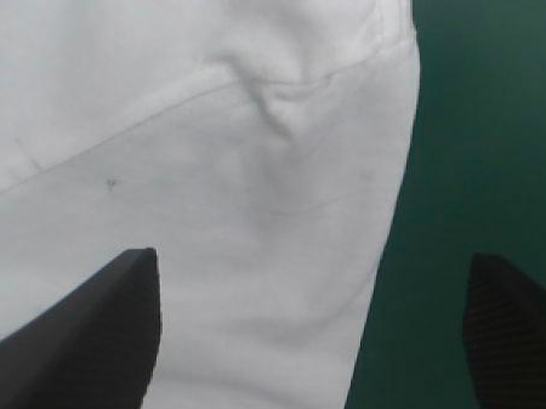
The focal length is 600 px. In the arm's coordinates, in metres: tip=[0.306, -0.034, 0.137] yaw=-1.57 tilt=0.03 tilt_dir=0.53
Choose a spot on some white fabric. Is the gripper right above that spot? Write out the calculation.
White fabric: at (169, 62)
Where the gripper would land: (314, 174)
Gap right in the image ≈ -0.042 m
Gap up in the image ≈ 0.033 m
Image right, in the arm's axes = (cos(yaw), sin(yaw)) = (cos(-1.57), sin(-1.57)) = (0.001, -1.000)
Image up, in the arm's axes = (-sin(yaw), cos(yaw)) = (1.000, 0.001)
Move = gap right × image right + gap up × image up = -0.042 × (0.001, -1.000) + 0.033 × (1.000, 0.001) = (0.033, 0.042) m
Goal = tip + move = (0.306, -0.034) + (0.033, 0.042) = (0.339, 0.008) m
Length of the move = √(0.033² + 0.042²) = 0.053 m
Lined up (within 0.02 m)? 0.053 ≥ 0.02, so no
